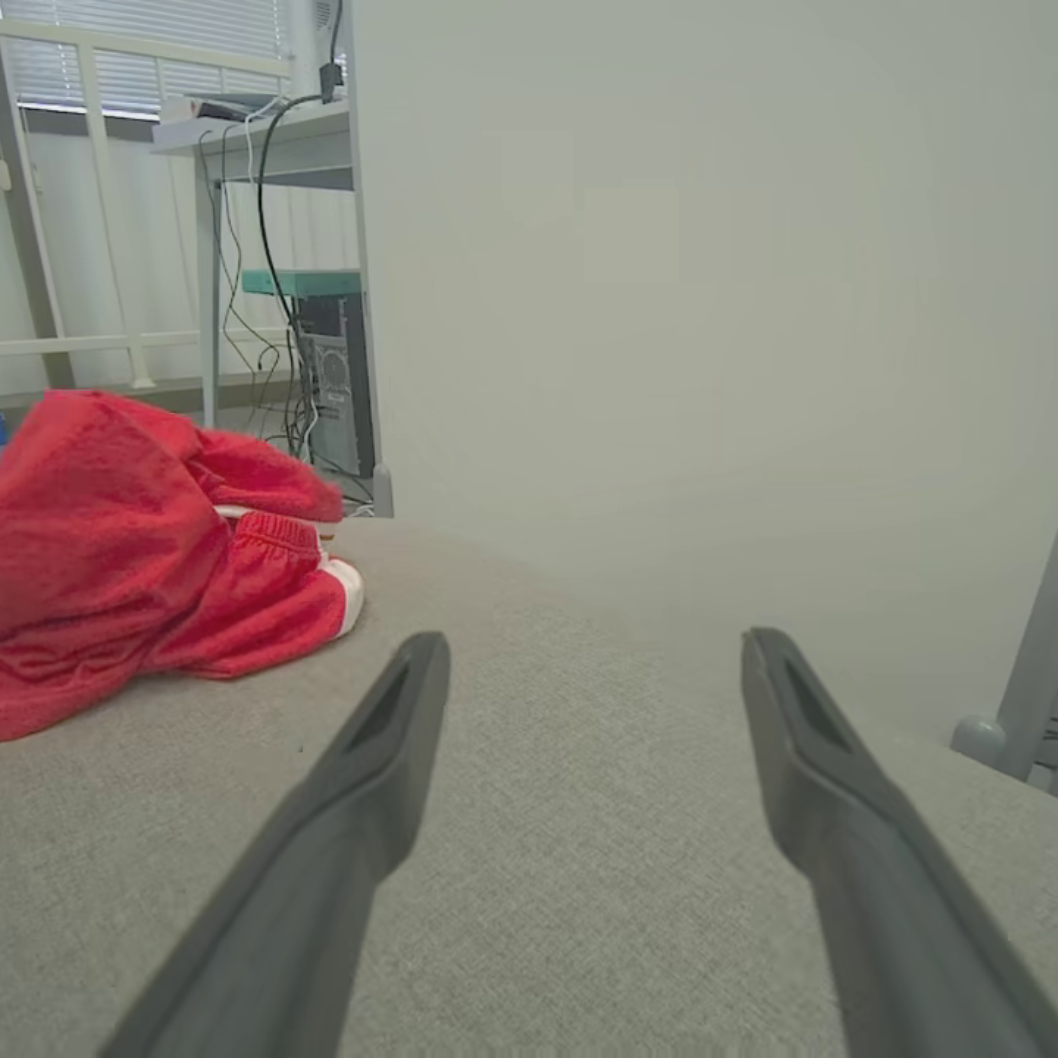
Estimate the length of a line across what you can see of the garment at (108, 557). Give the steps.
Real span ≈ 12.9 cm
Edge pixels: (62, 392), (141, 673)
Apparent span = √((141 - 62)² + (673 - 392)²) = 292 px
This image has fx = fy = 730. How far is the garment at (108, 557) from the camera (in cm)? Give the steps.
Distance from the camera = focal length · real span / apparent span = 730 · 12.9 / 292 = 32.2 cm
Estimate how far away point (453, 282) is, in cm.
89.8
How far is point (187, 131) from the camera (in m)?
1.282
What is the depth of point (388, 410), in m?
1.077
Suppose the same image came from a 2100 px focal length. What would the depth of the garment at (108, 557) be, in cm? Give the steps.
Distance from the camera = focal length · real span / apparent span = 2100 · 12.9 / 292 = 92.8 cm
